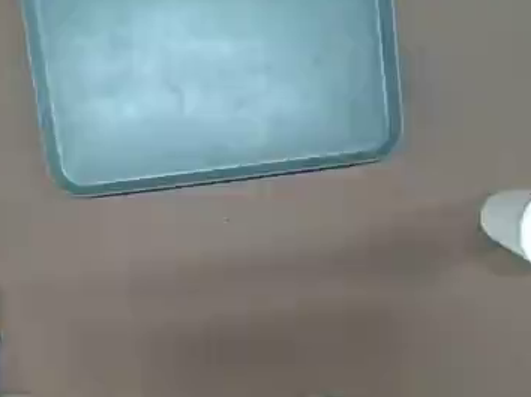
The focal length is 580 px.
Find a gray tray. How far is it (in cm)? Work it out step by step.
Pixel: (207, 47)
Opposite edges: (32, 68), (393, 22)
Span in pixels = sqrt((393 - 32)**2 + (68 - 22)**2) = 364 px
True span ~ 35.5 cm
Distance from the camera = focal length * true span / span in pixels = 580 * 35.5 / 364 = 56.6 cm
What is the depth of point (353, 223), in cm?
58.2
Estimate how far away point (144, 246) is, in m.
0.593
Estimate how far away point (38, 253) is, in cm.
59.9
